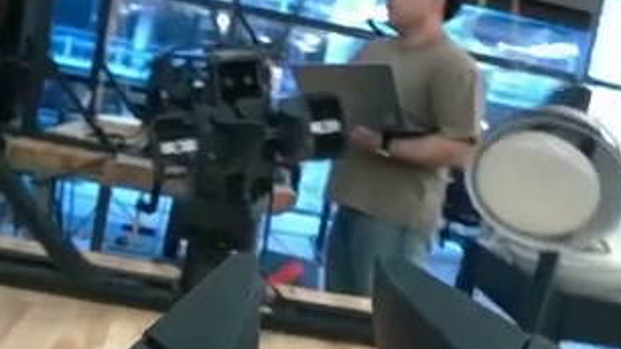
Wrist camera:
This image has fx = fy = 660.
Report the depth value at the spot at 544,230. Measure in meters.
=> 0.555 meters
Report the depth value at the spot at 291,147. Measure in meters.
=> 0.580 meters
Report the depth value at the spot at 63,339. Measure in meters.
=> 0.618 meters
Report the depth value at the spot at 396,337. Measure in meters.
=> 0.095 meters
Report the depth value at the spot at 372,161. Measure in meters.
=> 1.846 meters
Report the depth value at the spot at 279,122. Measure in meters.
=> 0.579 meters
